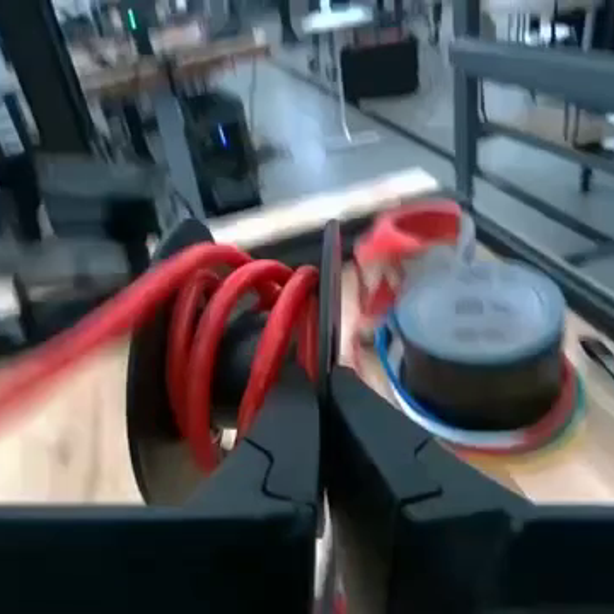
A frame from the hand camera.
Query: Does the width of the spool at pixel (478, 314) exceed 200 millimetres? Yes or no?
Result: no
